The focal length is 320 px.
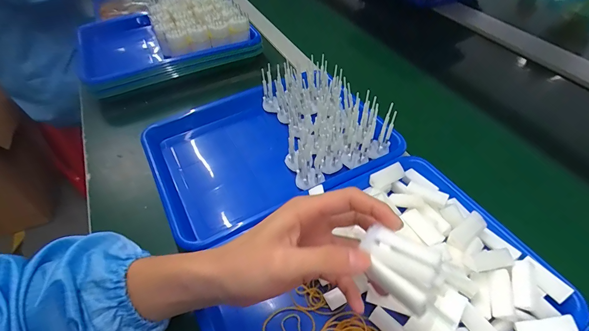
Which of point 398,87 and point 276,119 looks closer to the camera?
point 276,119

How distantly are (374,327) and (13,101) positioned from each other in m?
1.279

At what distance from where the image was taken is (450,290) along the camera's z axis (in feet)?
0.986

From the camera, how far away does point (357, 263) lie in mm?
222

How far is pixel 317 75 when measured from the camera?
555 millimetres

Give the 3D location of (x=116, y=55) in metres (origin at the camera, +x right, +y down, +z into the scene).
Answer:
(-0.437, -0.269, 0.792)

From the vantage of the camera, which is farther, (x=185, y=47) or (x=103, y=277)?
(x=185, y=47)

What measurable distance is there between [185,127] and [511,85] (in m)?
1.111

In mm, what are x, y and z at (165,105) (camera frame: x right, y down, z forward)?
(-237, -111, 596)

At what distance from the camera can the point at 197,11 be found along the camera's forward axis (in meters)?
0.678

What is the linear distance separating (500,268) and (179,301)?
304 millimetres

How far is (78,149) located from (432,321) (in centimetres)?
122.8

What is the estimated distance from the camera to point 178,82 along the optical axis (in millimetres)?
621

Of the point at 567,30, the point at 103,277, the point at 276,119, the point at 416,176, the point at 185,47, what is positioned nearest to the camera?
the point at 103,277

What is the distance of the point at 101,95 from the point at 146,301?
438mm

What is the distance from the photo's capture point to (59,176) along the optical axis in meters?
1.160

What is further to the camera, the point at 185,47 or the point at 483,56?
the point at 483,56

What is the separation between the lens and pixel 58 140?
1113 millimetres

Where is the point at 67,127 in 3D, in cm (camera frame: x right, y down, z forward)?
(-77.4, -13.0, 110.4)

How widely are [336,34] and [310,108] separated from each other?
0.692 metres

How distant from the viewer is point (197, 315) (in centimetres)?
33.1

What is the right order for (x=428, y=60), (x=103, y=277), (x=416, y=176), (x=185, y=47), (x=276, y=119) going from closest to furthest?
1. (x=103, y=277)
2. (x=416, y=176)
3. (x=276, y=119)
4. (x=185, y=47)
5. (x=428, y=60)

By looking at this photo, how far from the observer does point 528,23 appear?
1.367 meters
